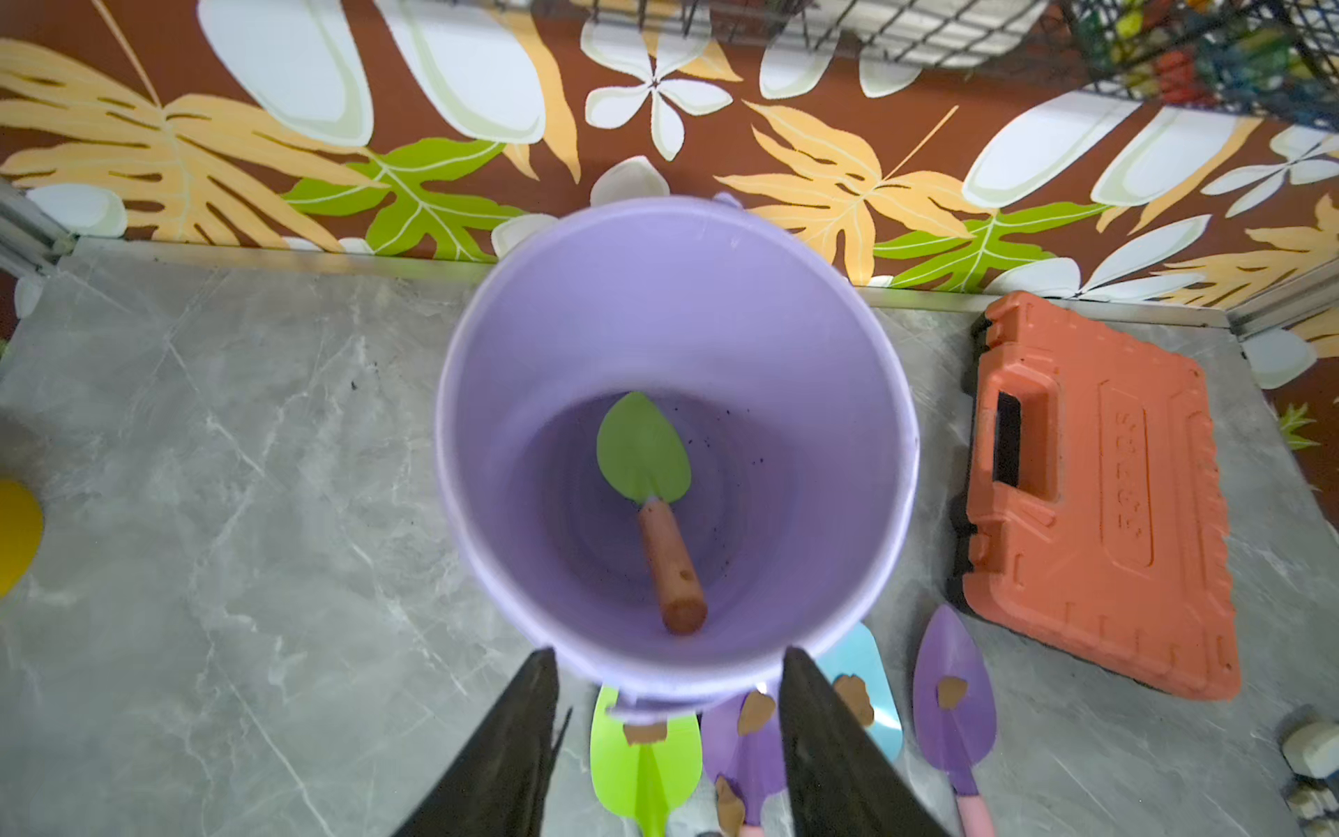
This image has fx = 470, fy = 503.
(1) Which is closer: the bucket at x=652, y=289, the orange-red plastic case at x=1102, y=500?
Solution: the bucket
(2) will need to grip the bucket at x=652, y=289, how wide is it
Measure in mm. No need to be exact.
Solution: 205 mm
